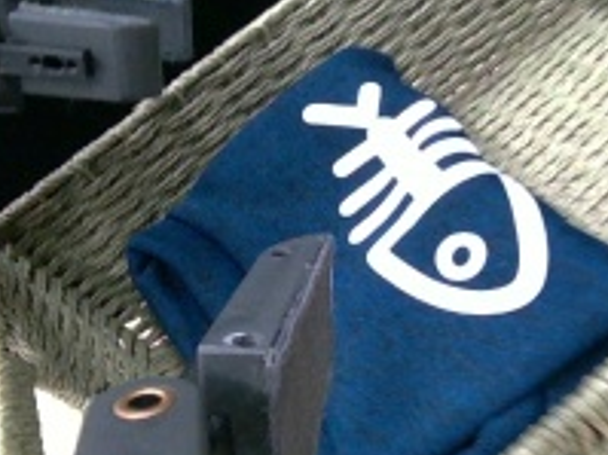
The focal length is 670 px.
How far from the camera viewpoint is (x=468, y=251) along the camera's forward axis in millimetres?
266

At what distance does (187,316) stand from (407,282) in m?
0.102

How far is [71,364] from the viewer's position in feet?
0.998

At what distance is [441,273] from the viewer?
0.268 meters

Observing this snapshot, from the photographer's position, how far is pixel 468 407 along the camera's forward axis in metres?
0.235

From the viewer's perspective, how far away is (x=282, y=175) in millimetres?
321

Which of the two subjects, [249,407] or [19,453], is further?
[19,453]

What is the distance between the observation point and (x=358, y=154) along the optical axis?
0.318 m

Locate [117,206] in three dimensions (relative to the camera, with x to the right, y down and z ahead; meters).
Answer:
(-0.090, -0.011, 0.349)

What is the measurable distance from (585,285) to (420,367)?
0.230 ft

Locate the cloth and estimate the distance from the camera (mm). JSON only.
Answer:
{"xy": [273, 206], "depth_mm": 319}

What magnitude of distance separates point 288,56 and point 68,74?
0.151 metres

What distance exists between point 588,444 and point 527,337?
0.101 metres

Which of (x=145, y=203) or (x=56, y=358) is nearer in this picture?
(x=56, y=358)

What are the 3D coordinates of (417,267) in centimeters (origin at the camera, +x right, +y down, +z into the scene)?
(4.8, 1.7, 27.3)

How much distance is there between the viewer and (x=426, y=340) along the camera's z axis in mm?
255

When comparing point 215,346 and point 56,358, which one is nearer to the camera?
point 215,346

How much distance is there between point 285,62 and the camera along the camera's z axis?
0.346m
